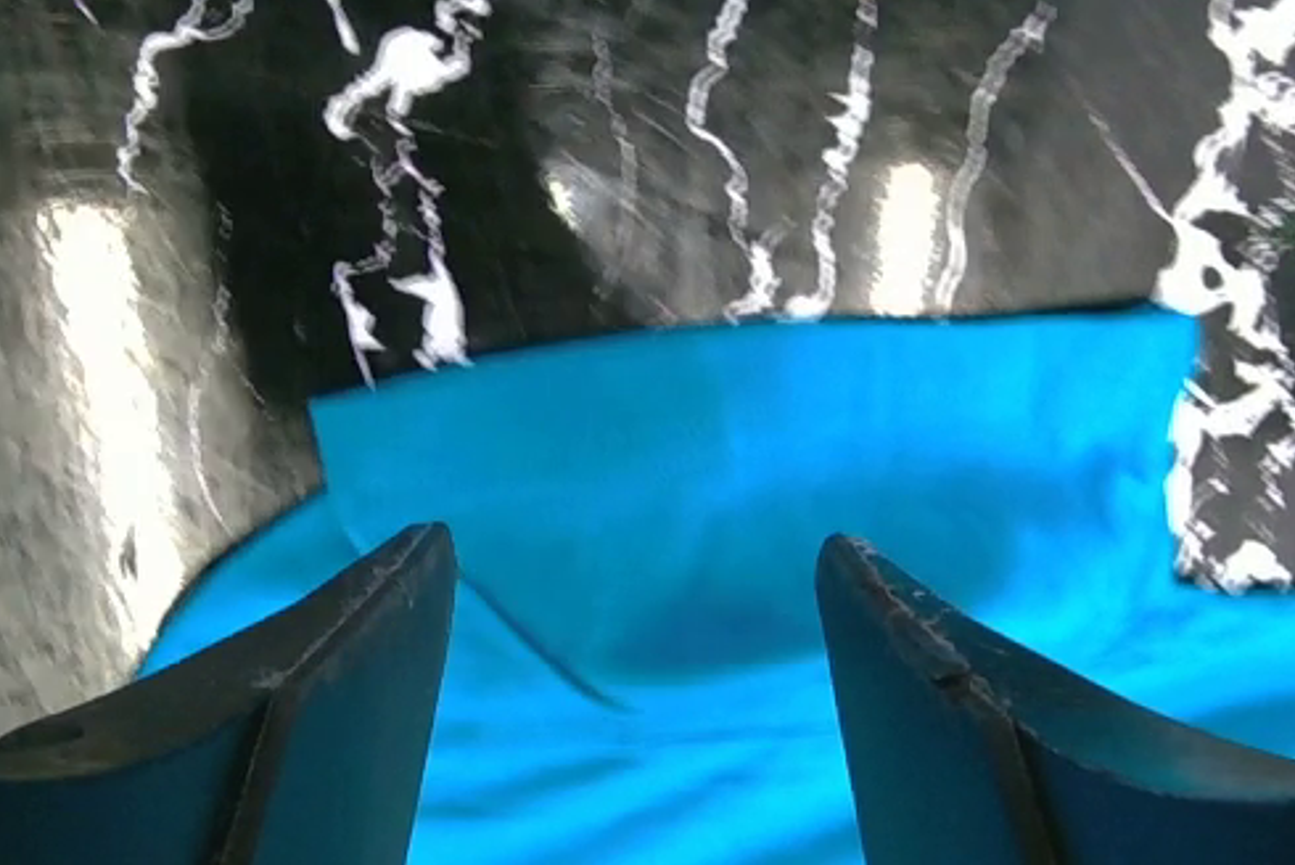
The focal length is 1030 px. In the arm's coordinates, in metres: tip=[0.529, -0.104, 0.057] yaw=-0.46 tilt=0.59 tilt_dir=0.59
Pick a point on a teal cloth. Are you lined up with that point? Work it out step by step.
Teal cloth: at (635, 858)
Where the gripper would land: (572, 461)
Gap right in the picture ~ 0.013 m
Gap up in the picture ~ -0.095 m
Picture right, in the arm's axes = (cos(yaw), sin(yaw)) = (cos(-0.46), sin(-0.46)) = (0.896, -0.444)
Picture up, in the arm's axes = (-sin(yaw), cos(yaw)) = (0.444, 0.896)
Move = gap right * picture right + gap up * picture up = 0.013 * (0.896, -0.444) + (-0.095) * (0.444, 0.896) = (-0.031, -0.091) m
New position = tip + move = (0.529, -0.104) + (-0.031, -0.091) = (0.498, -0.195) m
Length of the move = sqrt((-0.031)**2 + (-0.091)**2) = 0.096 m
Lined up (within 0.02 m)? 0.096 >= 0.02, so no
